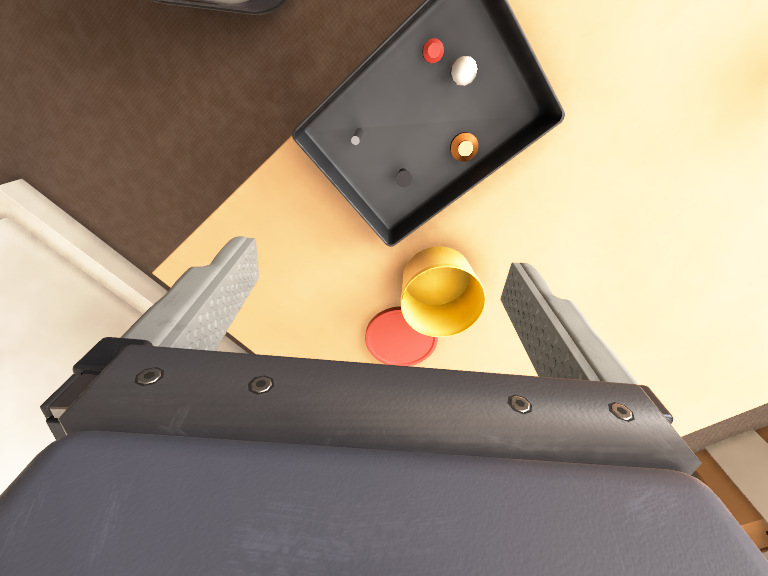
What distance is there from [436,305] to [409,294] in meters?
0.043

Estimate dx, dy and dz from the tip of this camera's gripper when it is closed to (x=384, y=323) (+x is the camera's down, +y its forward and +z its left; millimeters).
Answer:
(60, 366, -1)

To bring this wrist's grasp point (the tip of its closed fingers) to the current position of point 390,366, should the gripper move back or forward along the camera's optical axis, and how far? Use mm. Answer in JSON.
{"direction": "back", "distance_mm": 86}

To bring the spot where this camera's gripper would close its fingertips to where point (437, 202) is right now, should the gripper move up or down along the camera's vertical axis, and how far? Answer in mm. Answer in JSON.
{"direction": "up", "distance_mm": 90}

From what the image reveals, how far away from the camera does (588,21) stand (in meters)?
0.353

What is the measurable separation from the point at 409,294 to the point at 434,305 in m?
0.041

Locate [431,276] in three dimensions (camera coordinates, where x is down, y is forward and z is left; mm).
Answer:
(-16, 495, -64)

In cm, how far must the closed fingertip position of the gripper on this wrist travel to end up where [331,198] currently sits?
30.5

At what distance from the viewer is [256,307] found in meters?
0.526

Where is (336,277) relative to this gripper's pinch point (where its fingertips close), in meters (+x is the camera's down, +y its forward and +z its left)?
(-0.006, 0.336, 0.065)

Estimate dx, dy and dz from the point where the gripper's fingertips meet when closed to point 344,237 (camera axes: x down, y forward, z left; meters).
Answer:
(-0.057, 0.306, 0.051)

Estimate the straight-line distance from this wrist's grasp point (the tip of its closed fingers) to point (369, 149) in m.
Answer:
0.289

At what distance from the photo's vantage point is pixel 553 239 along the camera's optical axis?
1.537 feet

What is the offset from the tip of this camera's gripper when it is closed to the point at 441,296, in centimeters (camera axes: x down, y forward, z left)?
(2.0, 34.8, -8.1)

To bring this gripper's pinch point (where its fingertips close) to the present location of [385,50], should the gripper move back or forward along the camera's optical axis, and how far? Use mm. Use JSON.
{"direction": "forward", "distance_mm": 200}

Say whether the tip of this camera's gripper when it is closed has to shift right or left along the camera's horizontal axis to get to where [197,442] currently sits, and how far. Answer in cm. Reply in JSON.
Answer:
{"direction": "left", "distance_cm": 3.0}

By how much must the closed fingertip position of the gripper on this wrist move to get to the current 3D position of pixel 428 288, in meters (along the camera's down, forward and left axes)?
(0.009, 0.341, -0.062)

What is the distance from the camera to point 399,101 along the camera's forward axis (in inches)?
15.24

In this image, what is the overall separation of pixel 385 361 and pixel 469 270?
21.8 centimetres

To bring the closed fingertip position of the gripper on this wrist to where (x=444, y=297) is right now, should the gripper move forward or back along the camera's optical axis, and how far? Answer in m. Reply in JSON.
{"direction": "forward", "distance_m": 0.349}
